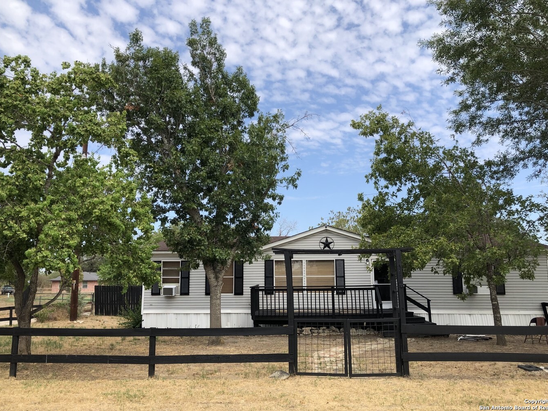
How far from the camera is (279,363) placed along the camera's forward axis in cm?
949

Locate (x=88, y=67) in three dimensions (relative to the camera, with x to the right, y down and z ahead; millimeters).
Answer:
(-4566, -3407, 10584)

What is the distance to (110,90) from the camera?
45.4ft

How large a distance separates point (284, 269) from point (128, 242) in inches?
347

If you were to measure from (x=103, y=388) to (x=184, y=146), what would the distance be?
7.92m

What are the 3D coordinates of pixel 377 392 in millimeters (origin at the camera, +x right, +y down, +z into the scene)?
(1640, 2968, 6806)

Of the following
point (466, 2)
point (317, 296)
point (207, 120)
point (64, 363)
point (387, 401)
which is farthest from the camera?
point (317, 296)

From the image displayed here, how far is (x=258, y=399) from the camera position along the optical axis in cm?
654

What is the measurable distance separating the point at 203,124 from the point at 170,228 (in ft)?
11.7

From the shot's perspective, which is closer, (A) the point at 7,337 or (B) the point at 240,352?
(B) the point at 240,352

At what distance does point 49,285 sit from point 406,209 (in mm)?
65976

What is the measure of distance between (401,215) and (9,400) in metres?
10.7

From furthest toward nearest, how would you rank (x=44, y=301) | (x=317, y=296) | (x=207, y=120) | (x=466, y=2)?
1. (x=44, y=301)
2. (x=317, y=296)
3. (x=207, y=120)
4. (x=466, y=2)

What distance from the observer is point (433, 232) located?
1220cm

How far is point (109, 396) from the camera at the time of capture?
6.75 meters

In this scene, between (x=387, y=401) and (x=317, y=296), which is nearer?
(x=387, y=401)

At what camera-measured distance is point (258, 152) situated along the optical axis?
1333cm

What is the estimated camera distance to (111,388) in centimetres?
732

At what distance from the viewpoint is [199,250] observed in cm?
1300

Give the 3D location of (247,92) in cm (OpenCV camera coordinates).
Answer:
(-90, -384, 1463)

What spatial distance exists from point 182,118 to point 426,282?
442 inches

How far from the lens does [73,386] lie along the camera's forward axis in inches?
295

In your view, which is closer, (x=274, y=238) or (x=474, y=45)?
(x=474, y=45)
